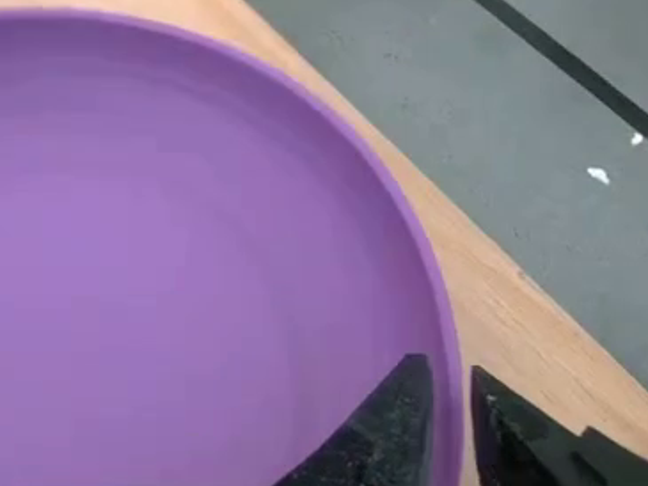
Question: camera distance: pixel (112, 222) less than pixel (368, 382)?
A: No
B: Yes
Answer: A

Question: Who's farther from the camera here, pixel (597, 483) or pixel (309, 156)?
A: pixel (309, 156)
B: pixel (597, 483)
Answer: A

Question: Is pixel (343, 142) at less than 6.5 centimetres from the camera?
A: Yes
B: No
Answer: B

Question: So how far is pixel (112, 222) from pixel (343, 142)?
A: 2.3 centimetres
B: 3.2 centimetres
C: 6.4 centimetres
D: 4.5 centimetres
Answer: C

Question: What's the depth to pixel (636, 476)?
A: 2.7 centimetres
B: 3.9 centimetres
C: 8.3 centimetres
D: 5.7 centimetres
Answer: D

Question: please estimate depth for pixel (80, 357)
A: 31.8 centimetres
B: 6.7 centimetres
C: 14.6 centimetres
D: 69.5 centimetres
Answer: C

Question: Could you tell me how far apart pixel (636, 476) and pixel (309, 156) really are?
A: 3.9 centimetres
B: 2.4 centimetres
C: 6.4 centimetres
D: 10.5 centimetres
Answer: D

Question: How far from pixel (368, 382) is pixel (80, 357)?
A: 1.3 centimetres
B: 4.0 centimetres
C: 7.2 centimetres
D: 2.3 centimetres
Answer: C

